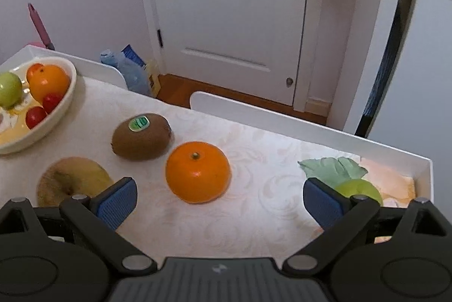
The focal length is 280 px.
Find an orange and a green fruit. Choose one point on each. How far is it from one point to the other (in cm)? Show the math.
Orange: at (196, 171), depth ≈ 22.9 cm
Green fruit: at (6, 89), depth ≈ 32.9 cm
Offset across the image ≈ 31.0 cm
Depth offset = 32.9 − 22.9 = 10.0 cm
Total distance = √(offset across the image² + depth offset²) = √(31.0² + 10.0²) = 32.6 cm
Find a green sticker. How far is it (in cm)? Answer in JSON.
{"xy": [140, 123], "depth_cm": 27.5}
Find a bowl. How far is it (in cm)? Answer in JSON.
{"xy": [33, 131], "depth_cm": 27.9}
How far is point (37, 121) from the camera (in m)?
0.305
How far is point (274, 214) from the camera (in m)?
0.237
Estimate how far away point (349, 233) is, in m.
0.067
